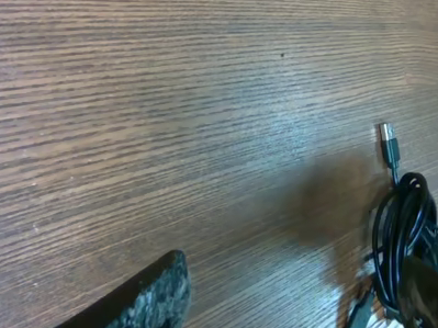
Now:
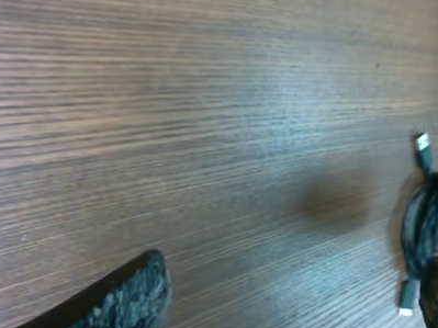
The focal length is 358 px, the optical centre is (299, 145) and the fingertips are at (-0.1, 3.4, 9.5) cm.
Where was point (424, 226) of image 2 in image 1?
[395, 241]
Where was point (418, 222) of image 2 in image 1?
[390, 234]
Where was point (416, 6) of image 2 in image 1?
out of view
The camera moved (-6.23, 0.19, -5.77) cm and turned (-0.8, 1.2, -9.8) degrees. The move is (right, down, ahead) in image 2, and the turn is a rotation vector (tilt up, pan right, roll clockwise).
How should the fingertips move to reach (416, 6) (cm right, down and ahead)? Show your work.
Match in image 1: out of view, so can't triangulate
Depth by eye ≈ 29.1 cm
Right of the camera ≈ 9.6 cm
Down from the camera ≈ -11.5 cm
Offset = (right, down, depth) - fingertips = (9.6, -11.5, 29.1) - (-0.1, 3.4, 9.5) = (9.7, -14.9, 19.6) cm
Is that point where the fingertips would close? no
